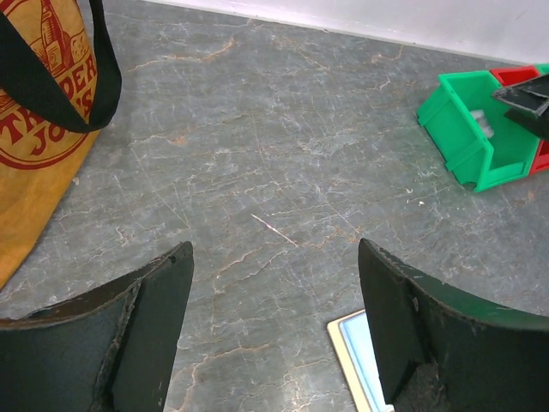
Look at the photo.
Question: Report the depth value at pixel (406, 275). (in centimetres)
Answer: Roughly 10.2 centimetres

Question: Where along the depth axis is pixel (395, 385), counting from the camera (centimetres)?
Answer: Roughly 10.4 centimetres

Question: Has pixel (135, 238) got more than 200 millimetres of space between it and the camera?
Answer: Yes

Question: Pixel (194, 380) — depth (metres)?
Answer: Roughly 0.321 metres

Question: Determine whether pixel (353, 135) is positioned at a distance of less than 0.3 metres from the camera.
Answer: No

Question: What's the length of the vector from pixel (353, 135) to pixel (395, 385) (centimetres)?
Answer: Roughly 45.1 centimetres

